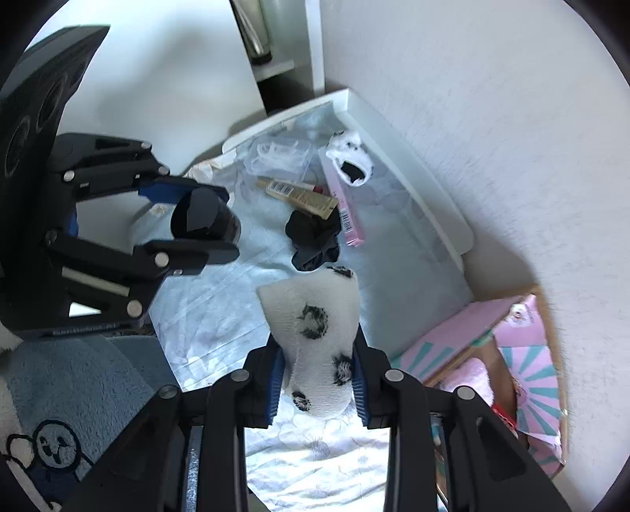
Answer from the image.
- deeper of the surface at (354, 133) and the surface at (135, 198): The surface at (135, 198)
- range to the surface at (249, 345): 25.5 centimetres
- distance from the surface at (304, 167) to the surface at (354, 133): 7.7 centimetres
